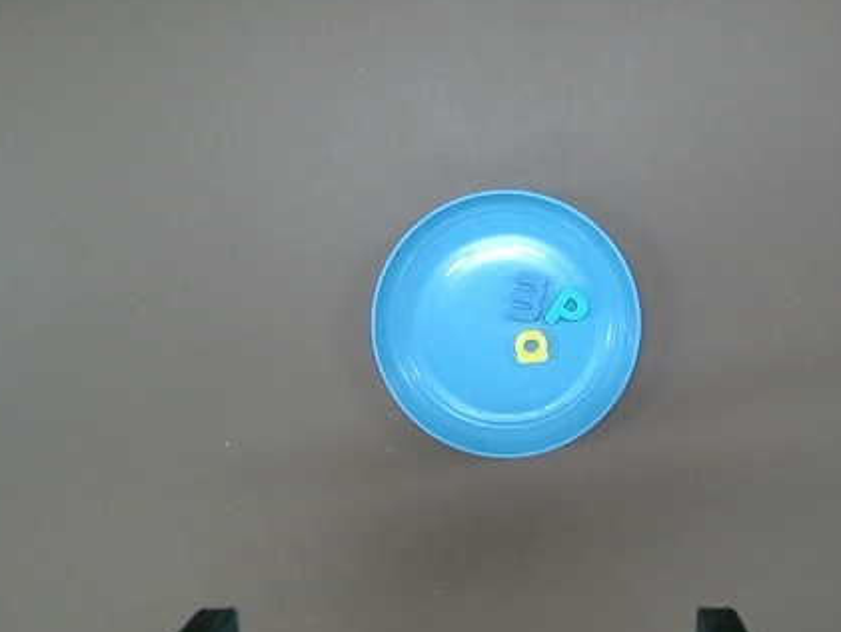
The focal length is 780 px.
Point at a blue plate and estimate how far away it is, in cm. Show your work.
Position in the image: (454, 377)
Edges: (372, 325), (642, 325)
Size in pixels = 642 - 372 = 270 px
Actual size ≈ 19.9 cm
Depth = focal length · actual size / size in pixels = 780 · 19.9 / 270 = 57.5 cm
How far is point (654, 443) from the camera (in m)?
0.605
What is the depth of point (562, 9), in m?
0.569
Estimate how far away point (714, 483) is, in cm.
60.9
